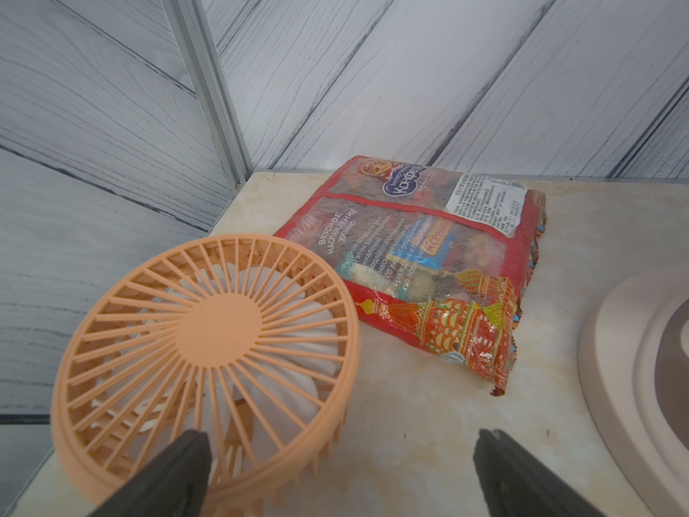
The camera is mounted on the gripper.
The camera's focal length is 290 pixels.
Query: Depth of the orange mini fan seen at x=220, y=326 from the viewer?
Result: 14.2 centimetres
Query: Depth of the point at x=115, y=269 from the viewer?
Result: 27.7 centimetres
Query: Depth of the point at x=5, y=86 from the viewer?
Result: 19.3 centimetres
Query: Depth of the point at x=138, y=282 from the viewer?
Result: 15.1 centimetres
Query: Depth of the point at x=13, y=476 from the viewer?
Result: 20.5 centimetres
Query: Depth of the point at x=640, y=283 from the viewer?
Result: 22.0 centimetres
